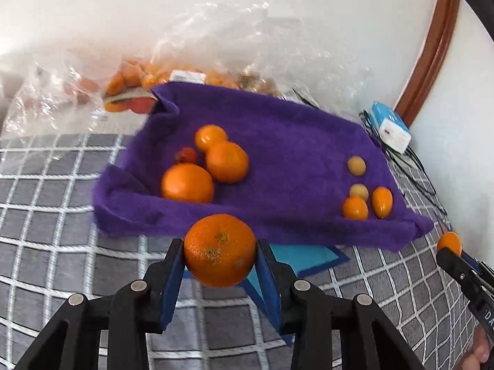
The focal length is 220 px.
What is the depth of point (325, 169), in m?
0.253
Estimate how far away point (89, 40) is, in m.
0.294
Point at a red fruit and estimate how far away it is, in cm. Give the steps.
Pixel: (187, 154)
Edges: (175, 155), (197, 155)
Apparent span = 197 - 175 = 22 px
Physical span ≈ 2.1 cm
Depth = focal length * physical span / apparent span = 220 * 2.1 / 22 = 21.0 cm
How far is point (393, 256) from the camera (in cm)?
19.2
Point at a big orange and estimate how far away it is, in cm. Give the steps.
Pixel: (226, 158)
Edges: (206, 162), (248, 162)
Apparent span = 248 - 206 = 42 px
Physical span ≈ 4.0 cm
Depth = focal length * physical span / apparent span = 220 * 4.0 / 42 = 21.0 cm
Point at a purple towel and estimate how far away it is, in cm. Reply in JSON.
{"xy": [292, 194], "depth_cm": 21.8}
